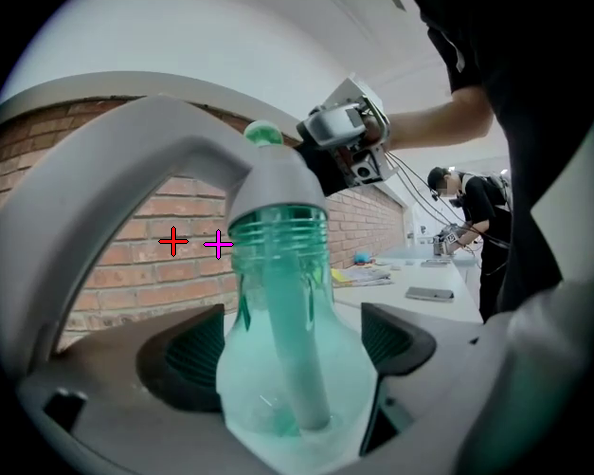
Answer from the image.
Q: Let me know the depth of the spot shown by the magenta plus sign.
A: 39.7 cm.
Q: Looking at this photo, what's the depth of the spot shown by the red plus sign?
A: 31.5 cm.
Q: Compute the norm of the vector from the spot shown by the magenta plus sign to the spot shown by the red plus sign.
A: 12.6 cm.
